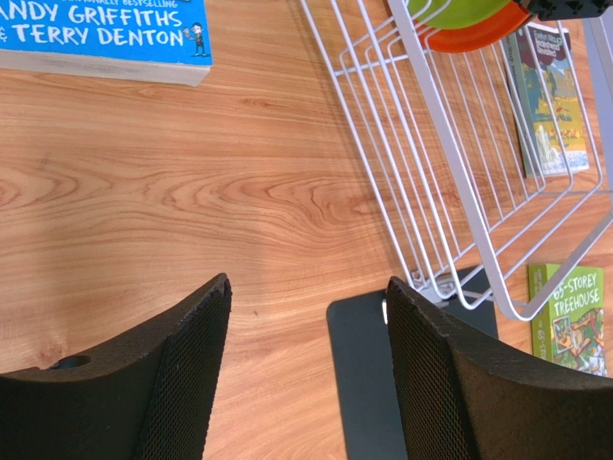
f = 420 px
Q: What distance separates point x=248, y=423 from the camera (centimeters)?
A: around 28.2 cm
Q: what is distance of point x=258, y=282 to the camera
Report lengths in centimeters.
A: around 30.0 cm
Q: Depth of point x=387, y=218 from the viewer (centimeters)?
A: around 35.8 cm
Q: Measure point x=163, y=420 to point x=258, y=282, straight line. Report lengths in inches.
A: around 8.6 in
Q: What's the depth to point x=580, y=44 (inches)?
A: around 26.2 in
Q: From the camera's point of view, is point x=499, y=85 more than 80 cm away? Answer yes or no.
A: no
